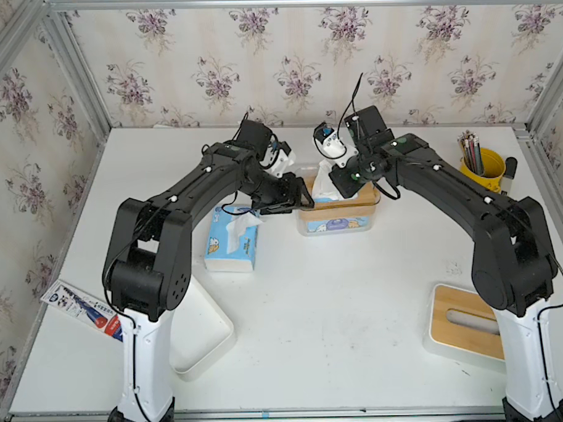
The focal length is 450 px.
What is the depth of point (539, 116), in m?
1.232
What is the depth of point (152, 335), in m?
0.576
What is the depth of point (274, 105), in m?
1.203
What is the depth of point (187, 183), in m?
0.629
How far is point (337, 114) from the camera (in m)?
1.247
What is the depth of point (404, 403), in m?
0.795
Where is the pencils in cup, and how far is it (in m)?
(469, 145), 0.970 m
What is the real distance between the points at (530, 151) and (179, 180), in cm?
97.5
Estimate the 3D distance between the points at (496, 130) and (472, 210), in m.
0.748
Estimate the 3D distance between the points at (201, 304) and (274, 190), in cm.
28.8
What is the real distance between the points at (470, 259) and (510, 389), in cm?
23.2
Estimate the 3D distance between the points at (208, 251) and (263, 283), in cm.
13.4
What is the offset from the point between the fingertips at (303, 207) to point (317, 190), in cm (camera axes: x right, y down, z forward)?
3.0, -3.5, 2.9
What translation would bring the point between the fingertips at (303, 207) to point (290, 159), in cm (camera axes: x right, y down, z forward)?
-2.8, -10.1, -2.1
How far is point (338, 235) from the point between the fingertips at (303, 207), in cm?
11.2
